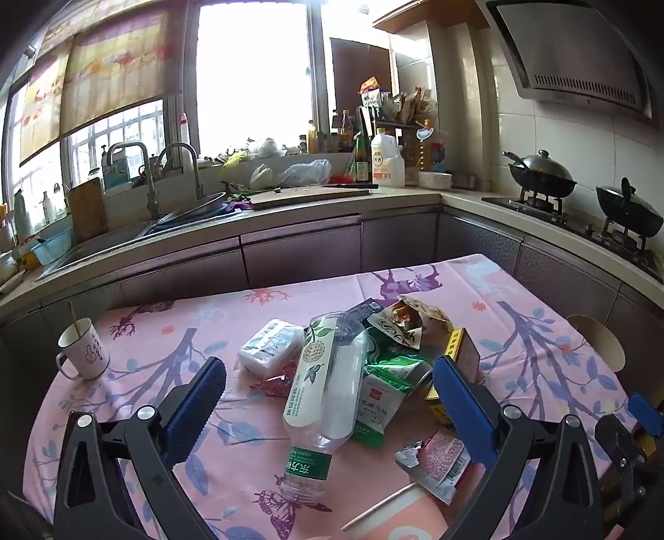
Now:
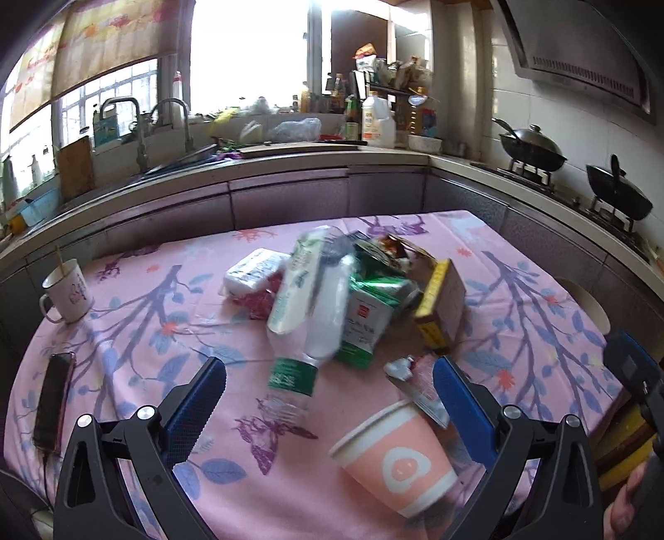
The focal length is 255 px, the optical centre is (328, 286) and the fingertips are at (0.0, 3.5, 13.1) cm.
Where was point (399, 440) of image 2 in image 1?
[405, 520]
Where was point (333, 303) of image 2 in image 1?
[346, 387]
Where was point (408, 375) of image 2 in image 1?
[416, 464]
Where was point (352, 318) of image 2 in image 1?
[365, 400]
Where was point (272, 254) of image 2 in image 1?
[285, 326]
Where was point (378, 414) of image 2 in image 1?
[387, 498]
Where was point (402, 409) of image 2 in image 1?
[410, 491]
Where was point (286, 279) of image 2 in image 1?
[301, 371]
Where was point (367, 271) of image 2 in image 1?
[380, 349]
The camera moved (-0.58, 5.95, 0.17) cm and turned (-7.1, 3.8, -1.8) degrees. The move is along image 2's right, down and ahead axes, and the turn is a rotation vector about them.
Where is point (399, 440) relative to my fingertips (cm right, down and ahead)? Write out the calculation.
In image 1: (405, 520)
Lens distortion: too large to triangulate
Depth ≈ 15.8 cm
Right of the camera ≈ 5.3 cm
Down from the camera ≈ 11.3 cm
From the fingertips = (right, down, depth) − fingertips = (5.3, 11.3, 15.8) − (0.0, 3.5, 13.1) = (5.3, 7.8, 2.7) cm
Between the fingers? no
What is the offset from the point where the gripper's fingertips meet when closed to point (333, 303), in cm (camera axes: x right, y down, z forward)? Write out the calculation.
In image 1: (346, 387)
Lens distortion: too large to triangulate
Depth ≈ 27.2 cm
Right of the camera = (x − centre x) × depth / focal length = (333 − 328) × 27.2 / 255 = 0.5 cm
Down from the camera = (y − centre y) × depth / focal length = (303 − 286) × 27.2 / 255 = 1.8 cm
From the fingertips = (right, down, depth) − fingertips = (0.5, 1.8, 27.2) − (0.0, 3.5, 13.1) = (0.5, -1.7, 14.1) cm
Between the fingers? no
